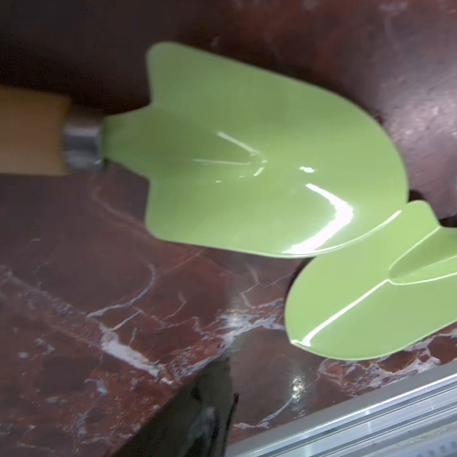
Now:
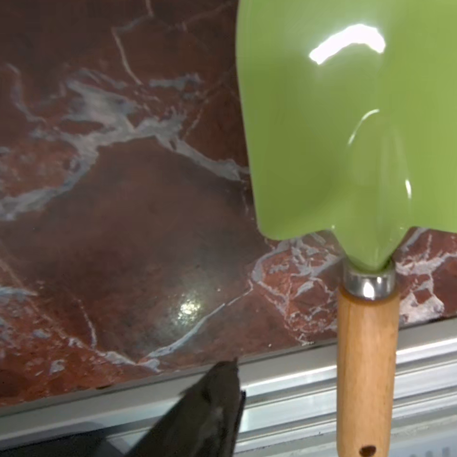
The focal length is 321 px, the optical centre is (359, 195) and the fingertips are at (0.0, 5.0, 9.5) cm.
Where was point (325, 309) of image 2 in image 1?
[364, 377]
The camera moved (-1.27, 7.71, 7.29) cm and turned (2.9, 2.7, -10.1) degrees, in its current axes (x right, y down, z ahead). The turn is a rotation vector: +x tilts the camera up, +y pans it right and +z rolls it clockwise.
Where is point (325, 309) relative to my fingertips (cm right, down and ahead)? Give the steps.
In image 1: (364, 377)
Lens distortion: small, but non-square pixels can throw off triangulation
Depth by eye ≈ 13.3 cm
Right of the camera ≈ -1.4 cm
Down from the camera ≈ 4.4 cm
From the fingertips = (right, down, depth) - fingertips = (-1.4, 4.4, 13.3) - (0.0, 5.0, 9.5) = (-1.4, -0.6, 3.8) cm
Between the fingers? no
